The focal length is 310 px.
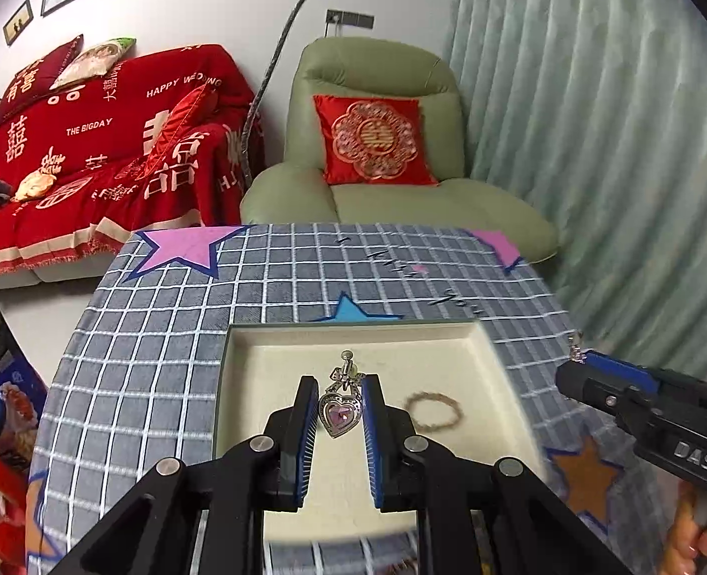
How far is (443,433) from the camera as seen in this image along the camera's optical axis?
0.268 meters

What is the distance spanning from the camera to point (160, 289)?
370 millimetres

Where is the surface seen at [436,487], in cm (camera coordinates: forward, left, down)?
(6.0, -2.0, 4.6)

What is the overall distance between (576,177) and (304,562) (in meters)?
1.123

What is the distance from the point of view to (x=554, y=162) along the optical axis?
33.65 inches

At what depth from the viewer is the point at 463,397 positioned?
304 mm

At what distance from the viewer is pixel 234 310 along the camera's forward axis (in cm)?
36.0

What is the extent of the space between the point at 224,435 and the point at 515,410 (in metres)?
0.285

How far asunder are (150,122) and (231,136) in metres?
0.614

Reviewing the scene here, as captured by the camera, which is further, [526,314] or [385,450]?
[526,314]

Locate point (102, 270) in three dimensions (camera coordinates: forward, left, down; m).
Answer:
(0.860, 0.918, -0.079)

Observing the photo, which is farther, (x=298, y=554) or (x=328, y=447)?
(x=328, y=447)

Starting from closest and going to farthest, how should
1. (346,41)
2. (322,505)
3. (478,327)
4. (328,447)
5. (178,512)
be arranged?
(178,512) < (322,505) < (328,447) < (478,327) < (346,41)

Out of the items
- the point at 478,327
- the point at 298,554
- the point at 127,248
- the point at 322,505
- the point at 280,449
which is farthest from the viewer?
the point at 127,248

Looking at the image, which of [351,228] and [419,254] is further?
[351,228]

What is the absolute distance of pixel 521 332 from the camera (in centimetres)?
40.0

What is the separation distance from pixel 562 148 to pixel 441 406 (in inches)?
39.75

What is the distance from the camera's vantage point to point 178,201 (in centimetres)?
78.3

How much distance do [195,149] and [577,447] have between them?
1021mm

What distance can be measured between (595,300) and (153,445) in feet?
3.449

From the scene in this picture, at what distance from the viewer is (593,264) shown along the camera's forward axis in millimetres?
737

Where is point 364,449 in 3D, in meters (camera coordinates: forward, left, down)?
(0.248, -0.011, 0.144)

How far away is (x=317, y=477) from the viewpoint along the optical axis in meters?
0.223
